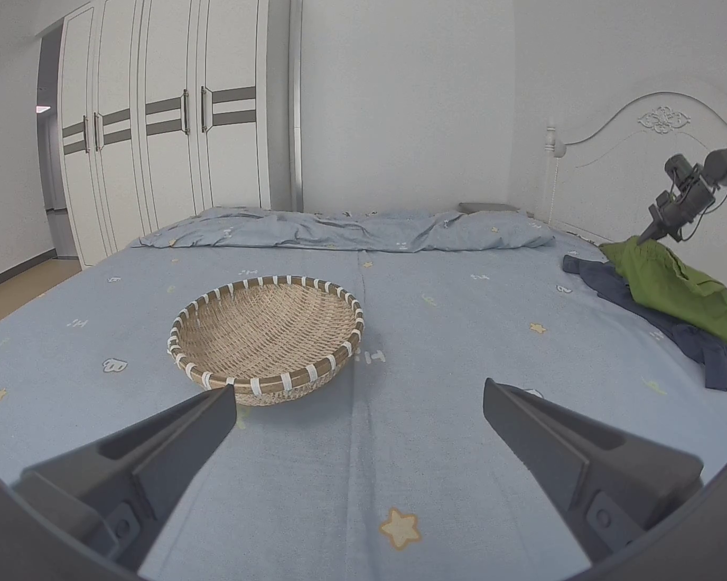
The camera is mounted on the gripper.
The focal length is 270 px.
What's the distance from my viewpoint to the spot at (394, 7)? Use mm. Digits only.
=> 1242
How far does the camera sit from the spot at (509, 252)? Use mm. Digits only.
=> 882
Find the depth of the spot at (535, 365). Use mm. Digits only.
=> 390
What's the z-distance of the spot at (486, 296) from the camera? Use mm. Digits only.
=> 599
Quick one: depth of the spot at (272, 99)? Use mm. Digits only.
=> 1206
